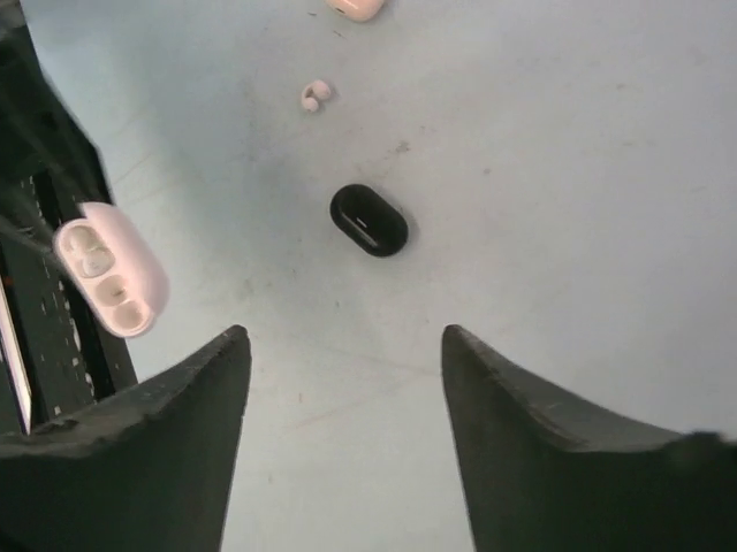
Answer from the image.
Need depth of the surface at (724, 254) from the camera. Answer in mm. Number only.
390
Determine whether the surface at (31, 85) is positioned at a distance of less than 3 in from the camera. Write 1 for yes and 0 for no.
0
